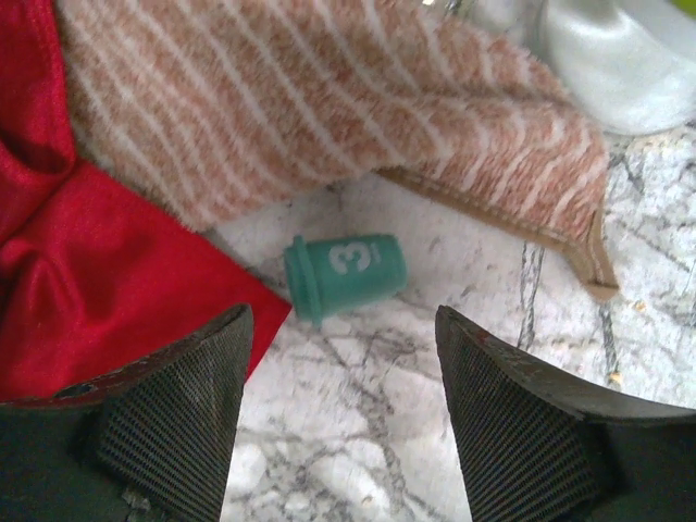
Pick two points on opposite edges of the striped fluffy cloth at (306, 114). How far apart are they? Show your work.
Actual size ≈ 21.0 cm
Endpoints: (67, 74), (606, 166)
Size in pixels = √((606 − 67)² + (166 − 74)²) = 547 px
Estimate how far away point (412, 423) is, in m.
0.177
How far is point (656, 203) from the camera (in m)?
0.182
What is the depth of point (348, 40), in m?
0.138
